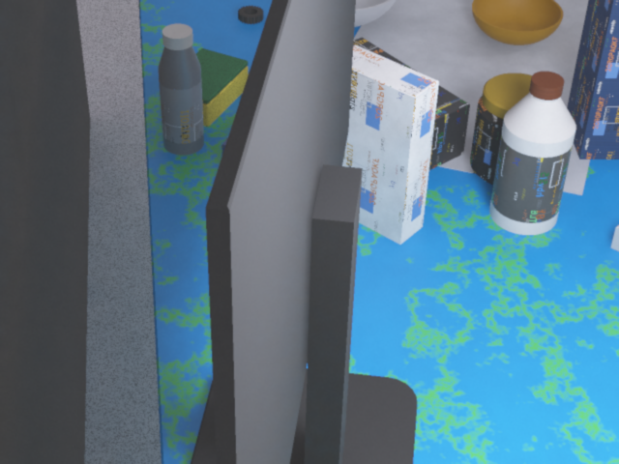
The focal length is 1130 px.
The distance between the lens and the gear at (x=250, y=14) is 141.6 cm.
Taking depth into account, the box at (x=391, y=142) and the gear at (x=250, y=14) are 45.3 cm apart.
The photo places the spot at pixel (x=441, y=160) at a depth of 118.9 cm.
The spot at pixel (x=465, y=135) is at a depth of 119.4 cm.
Between the bowl at (x=517, y=19) and the box at (x=391, y=142), the nearer to the camera turns out to be the box.
The distance separating the bowl at (x=517, y=19) and the bottle at (x=180, y=92) is roughly 50.1 cm.
Checking the spot at pixel (x=128, y=296) against the bottle at (x=180, y=92), the one with less depth is the bottle at (x=180, y=92).
The spot at pixel (x=225, y=72) lies at roughly 125.9 cm from the camera.
